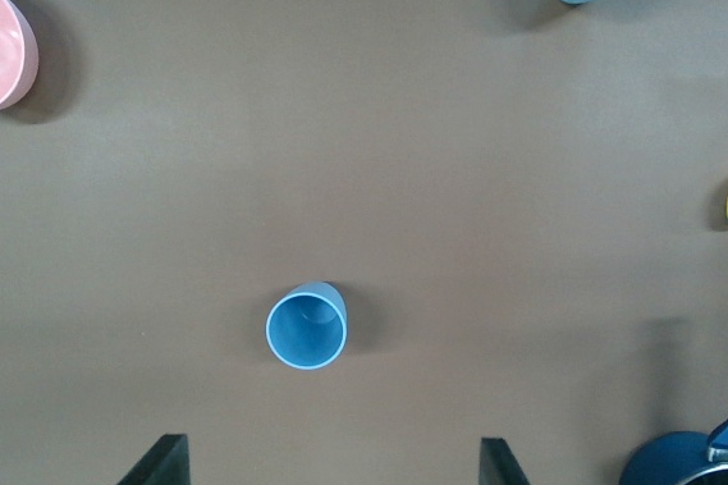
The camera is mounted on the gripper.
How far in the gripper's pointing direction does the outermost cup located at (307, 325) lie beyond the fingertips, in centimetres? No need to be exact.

41

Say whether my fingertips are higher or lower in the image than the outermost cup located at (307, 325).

lower

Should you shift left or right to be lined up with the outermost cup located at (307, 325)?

left

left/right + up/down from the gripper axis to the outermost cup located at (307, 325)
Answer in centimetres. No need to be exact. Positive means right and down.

(-6, 5)

